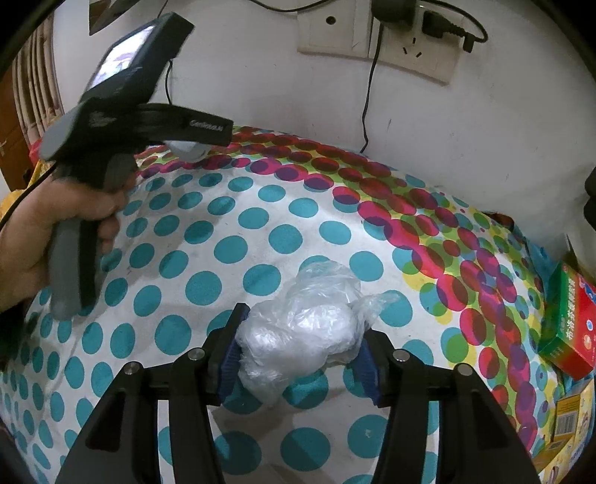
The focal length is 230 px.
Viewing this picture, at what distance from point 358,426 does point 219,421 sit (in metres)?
0.070

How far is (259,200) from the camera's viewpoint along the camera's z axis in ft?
0.624

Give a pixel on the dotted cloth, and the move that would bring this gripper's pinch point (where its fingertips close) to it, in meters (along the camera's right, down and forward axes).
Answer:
[223, 242], offset (-0.055, -0.044, 0.031)

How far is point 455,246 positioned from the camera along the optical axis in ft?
0.539

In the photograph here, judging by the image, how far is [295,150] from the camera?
249 millimetres

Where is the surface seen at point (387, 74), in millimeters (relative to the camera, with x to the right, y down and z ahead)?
(90, -180, 166)

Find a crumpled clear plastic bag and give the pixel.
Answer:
(320, 290)

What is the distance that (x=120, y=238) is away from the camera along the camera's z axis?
161mm

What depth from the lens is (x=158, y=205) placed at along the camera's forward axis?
0.614ft

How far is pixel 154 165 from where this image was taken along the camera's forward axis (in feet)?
0.778

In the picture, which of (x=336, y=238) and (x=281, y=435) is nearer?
(x=281, y=435)

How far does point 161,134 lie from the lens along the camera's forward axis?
0.103m

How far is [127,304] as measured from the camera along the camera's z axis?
0.124m

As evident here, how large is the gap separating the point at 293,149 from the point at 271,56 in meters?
0.135

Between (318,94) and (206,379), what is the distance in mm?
283

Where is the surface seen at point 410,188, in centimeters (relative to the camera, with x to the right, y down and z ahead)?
(11.6, -6.6, 21.0)

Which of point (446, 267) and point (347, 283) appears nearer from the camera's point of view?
point (347, 283)

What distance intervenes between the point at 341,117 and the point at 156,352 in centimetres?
28.4

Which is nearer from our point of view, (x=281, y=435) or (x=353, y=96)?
(x=281, y=435)
